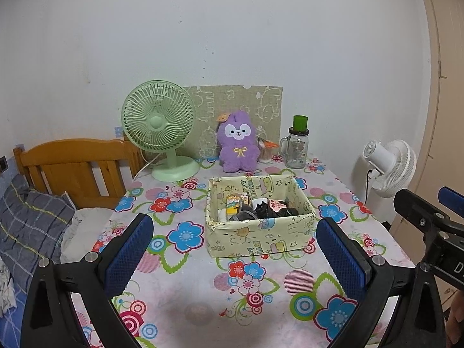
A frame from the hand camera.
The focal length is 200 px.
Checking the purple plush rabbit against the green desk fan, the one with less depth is the green desk fan.
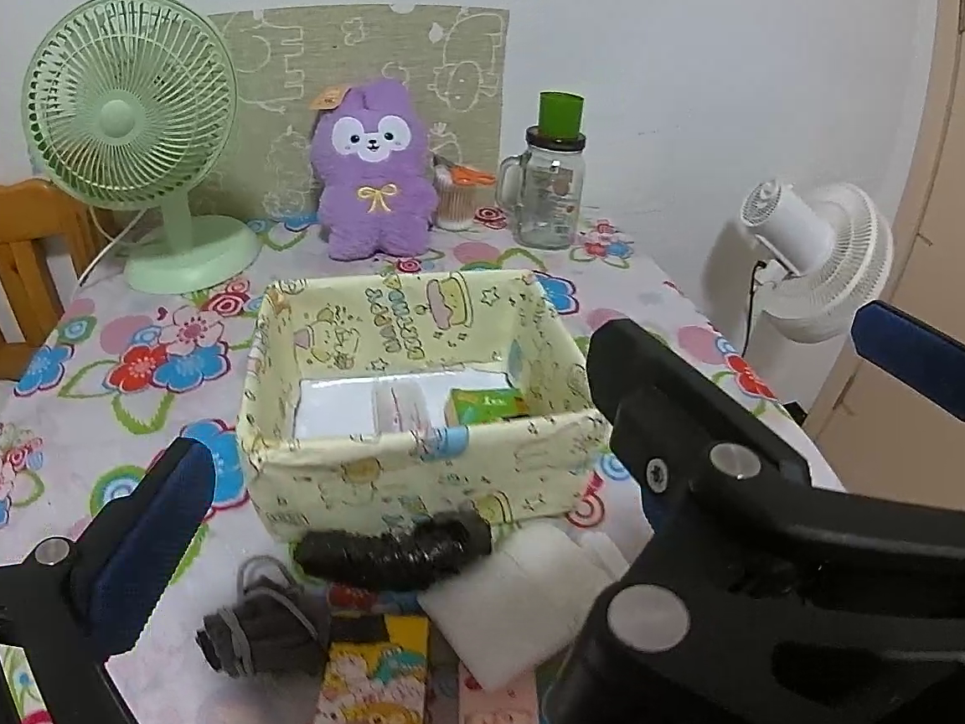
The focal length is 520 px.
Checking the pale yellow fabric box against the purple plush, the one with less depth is the pale yellow fabric box.
